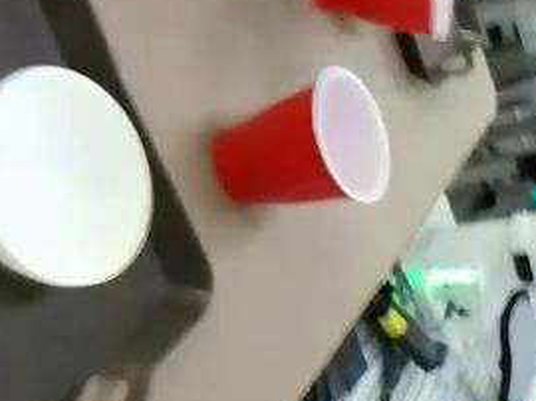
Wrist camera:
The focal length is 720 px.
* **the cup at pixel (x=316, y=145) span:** 134 millimeters
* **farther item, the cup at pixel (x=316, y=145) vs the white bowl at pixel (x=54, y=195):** the cup
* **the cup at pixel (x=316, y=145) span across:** 80 millimeters
